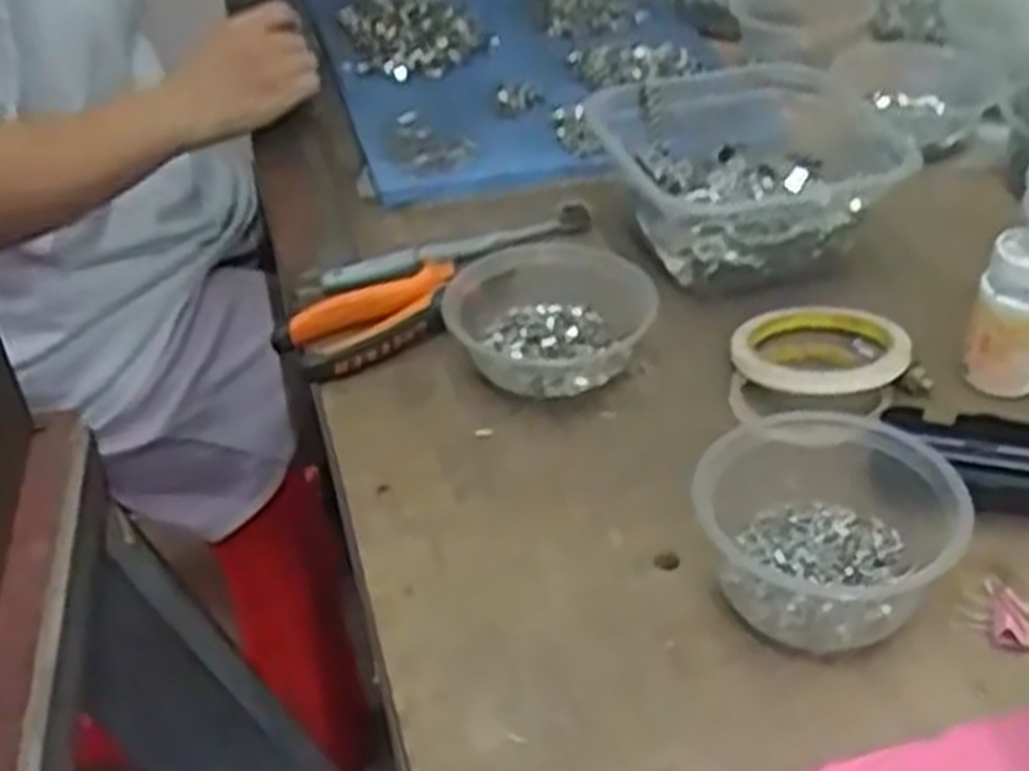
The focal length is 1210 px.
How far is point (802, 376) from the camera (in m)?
0.679
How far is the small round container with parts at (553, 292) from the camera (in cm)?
69.1
